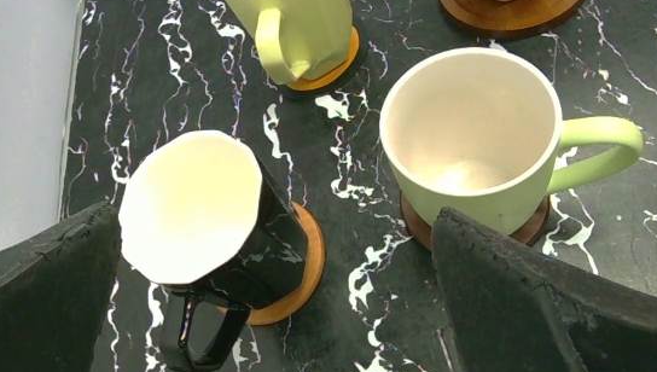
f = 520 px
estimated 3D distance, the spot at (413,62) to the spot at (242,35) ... 6.5 inches
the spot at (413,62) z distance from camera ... 15.9 inches
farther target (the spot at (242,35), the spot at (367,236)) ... the spot at (242,35)
